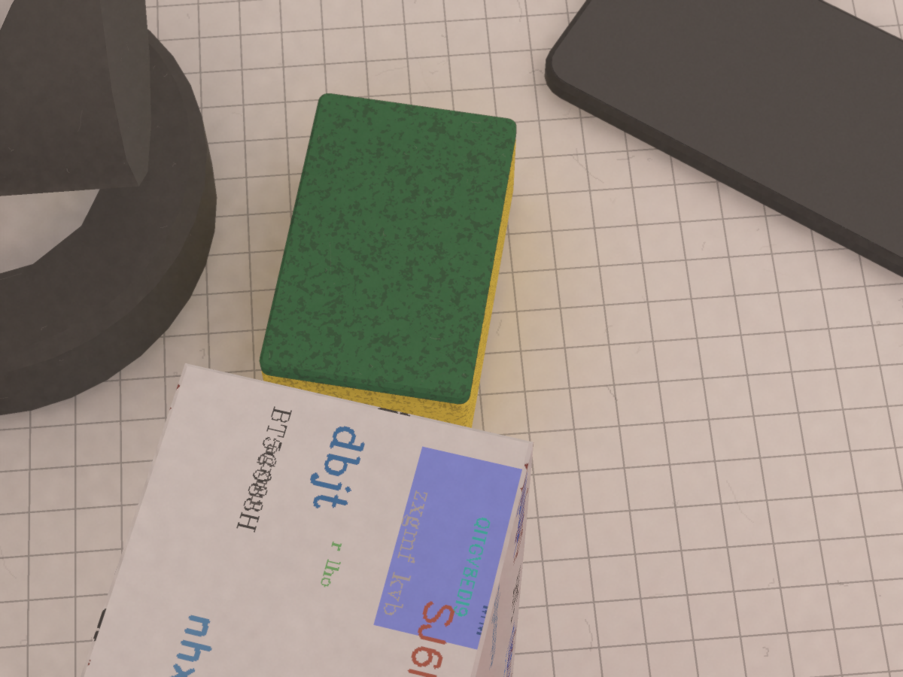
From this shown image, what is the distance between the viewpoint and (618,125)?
2.016 ft

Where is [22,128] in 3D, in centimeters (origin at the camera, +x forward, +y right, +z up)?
(47.3, -10.0, 4.9)

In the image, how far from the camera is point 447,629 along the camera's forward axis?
0.367 metres

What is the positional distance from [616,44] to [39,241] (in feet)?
0.615

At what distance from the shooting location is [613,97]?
0.613 metres

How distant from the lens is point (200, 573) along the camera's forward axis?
37.2 cm

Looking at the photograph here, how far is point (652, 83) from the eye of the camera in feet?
2.019

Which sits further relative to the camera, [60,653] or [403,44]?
[403,44]

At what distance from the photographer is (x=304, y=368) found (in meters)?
0.542

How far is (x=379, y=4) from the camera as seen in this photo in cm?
63.8

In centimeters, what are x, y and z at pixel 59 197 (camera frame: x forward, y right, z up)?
(54.5, -10.5, 3.8)

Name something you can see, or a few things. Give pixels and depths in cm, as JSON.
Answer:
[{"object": "sponge", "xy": [393, 257], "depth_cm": 55.6}]

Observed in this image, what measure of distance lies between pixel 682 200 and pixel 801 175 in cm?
3.6

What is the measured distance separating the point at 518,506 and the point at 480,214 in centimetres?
19.2

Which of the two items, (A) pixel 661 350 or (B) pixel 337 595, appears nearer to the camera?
(B) pixel 337 595

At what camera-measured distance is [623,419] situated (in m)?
0.577

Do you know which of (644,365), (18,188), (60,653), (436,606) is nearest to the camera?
(436,606)
